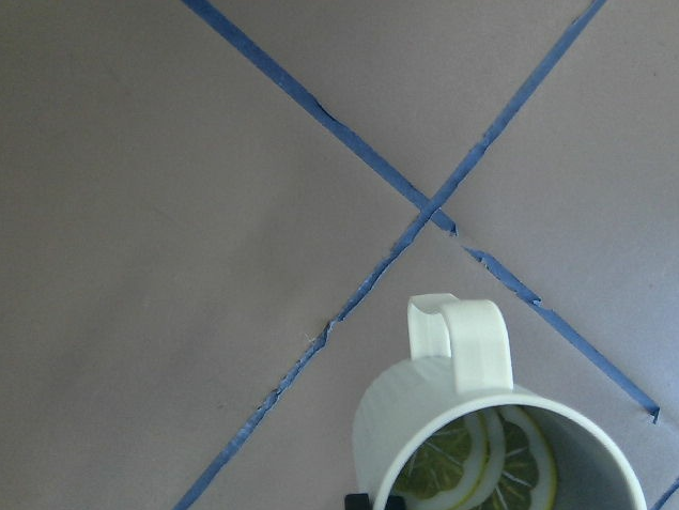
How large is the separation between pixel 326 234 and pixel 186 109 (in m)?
0.119

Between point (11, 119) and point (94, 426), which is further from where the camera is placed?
point (94, 426)

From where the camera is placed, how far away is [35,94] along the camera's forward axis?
287 millimetres

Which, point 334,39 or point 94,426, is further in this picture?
point 94,426

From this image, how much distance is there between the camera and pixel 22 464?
0.336 metres

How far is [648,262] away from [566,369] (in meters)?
0.110

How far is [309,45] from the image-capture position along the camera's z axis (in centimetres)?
31.2

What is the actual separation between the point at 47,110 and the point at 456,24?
0.259 metres

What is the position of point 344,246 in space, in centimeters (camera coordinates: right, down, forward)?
(0.4, -0.6, 34.8)

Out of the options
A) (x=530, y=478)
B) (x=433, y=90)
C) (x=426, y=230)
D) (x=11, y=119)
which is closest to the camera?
(x=530, y=478)

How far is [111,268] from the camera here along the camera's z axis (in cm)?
31.8

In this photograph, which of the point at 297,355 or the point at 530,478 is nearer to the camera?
the point at 530,478

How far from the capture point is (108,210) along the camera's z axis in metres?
0.310

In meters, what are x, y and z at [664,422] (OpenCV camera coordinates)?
(0.301, 0.155, 0.457)

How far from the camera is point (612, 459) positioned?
0.518 feet

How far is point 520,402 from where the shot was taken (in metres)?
0.155

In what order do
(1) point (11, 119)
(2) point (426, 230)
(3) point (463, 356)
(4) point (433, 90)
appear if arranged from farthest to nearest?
(2) point (426, 230)
(4) point (433, 90)
(1) point (11, 119)
(3) point (463, 356)

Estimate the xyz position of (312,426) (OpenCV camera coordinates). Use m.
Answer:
(-0.020, 0.130, 0.377)

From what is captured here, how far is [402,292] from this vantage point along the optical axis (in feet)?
1.201

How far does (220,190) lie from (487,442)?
0.719ft

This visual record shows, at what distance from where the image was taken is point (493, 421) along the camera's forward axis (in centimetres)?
18.6

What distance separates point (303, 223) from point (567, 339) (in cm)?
24.1
